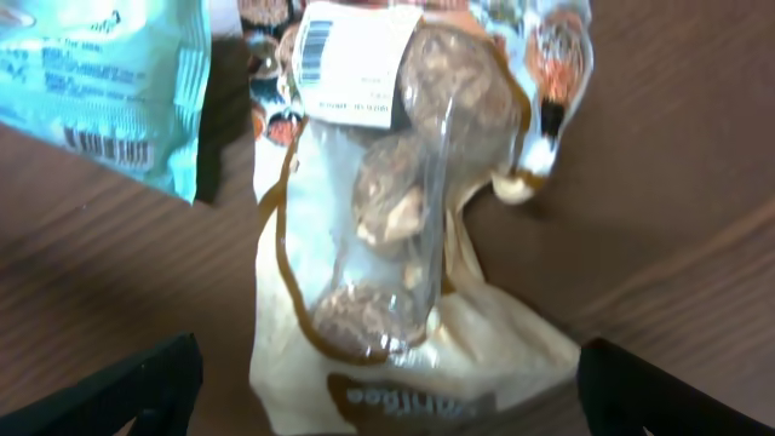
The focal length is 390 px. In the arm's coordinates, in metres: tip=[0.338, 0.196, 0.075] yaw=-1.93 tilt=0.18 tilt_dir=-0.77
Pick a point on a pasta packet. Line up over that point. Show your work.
Pasta packet: at (105, 59)
Spot straight below the gripper: (376, 257)
Offset right in the picture ≈ -0.083 m
Offset up in the picture ≈ 0.071 m
Picture right, in the arm's axes = (cos(yaw), sin(yaw)) = (cos(-1.93), sin(-1.93)) = (-0.352, -0.936)
Picture up, in the arm's axes = (-sin(yaw), cos(yaw)) = (0.936, -0.352)
Move = offset right × picture right + offset up × picture up = -0.083 × (-0.352, -0.936) + 0.071 × (0.936, -0.352) = (0.096, 0.053) m
Target = tip + move = (0.338, 0.196) + (0.096, 0.053) = (0.434, 0.249) m
Distance to move = √(0.096² + 0.053²) = 0.110 m
Lined up before moving (within 0.02 m)? 0.110 ≥ 0.02, so no
